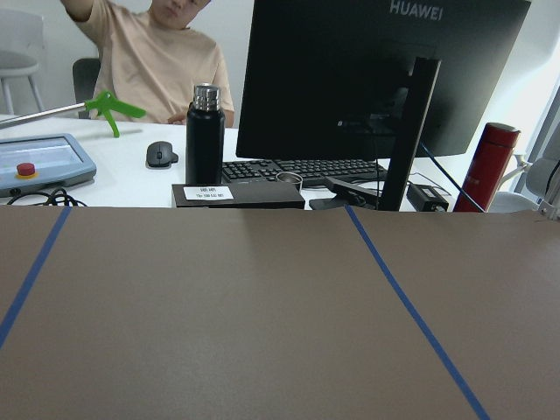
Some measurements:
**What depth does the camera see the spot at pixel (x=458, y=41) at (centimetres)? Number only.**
69.7

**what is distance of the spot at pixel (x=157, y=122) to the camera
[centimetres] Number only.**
133.0

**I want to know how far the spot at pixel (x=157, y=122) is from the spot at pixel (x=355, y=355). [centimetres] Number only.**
114.2

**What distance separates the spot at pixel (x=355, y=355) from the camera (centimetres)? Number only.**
38.2

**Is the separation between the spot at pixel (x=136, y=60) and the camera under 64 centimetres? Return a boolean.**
false

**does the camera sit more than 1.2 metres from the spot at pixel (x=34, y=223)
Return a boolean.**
false

